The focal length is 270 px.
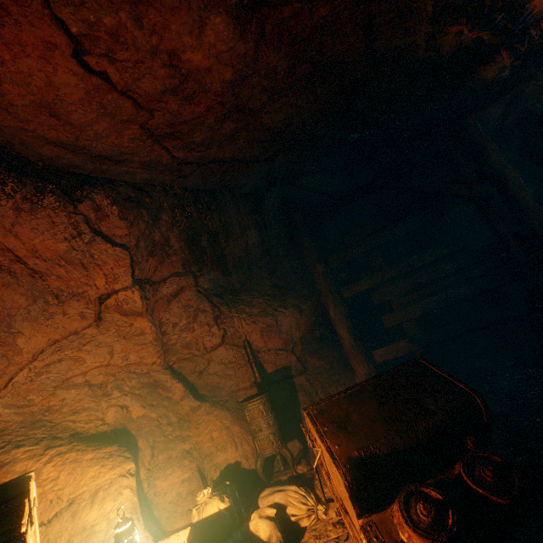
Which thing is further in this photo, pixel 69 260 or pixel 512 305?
pixel 512 305

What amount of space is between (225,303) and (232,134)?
3.30 meters

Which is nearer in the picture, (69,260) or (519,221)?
(69,260)

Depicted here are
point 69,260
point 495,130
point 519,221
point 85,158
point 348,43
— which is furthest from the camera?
point 495,130

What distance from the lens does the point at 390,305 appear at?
6.59 metres

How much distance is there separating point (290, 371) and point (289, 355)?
1.19 ft

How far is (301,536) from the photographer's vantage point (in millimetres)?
2934

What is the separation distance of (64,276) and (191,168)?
2619mm

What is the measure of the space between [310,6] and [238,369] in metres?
5.72

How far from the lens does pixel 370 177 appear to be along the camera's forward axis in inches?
235

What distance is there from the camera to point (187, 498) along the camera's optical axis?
3.81 meters

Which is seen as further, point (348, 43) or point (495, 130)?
point (495, 130)

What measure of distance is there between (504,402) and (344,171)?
5.09 metres

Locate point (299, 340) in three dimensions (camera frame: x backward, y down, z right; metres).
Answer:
(-6.02, 1.53, 0.61)

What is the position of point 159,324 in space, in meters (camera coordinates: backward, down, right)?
(-5.31, 1.04, -2.20)

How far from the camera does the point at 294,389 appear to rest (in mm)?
5848

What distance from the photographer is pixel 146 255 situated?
16.0 ft

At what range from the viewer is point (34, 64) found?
250cm

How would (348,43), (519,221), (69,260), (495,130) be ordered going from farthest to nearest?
(495,130), (519,221), (69,260), (348,43)

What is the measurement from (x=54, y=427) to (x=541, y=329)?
795 cm

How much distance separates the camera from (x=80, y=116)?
123 inches

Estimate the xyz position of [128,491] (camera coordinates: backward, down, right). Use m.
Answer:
(-3.01, 2.44, -1.59)

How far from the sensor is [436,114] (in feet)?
14.9
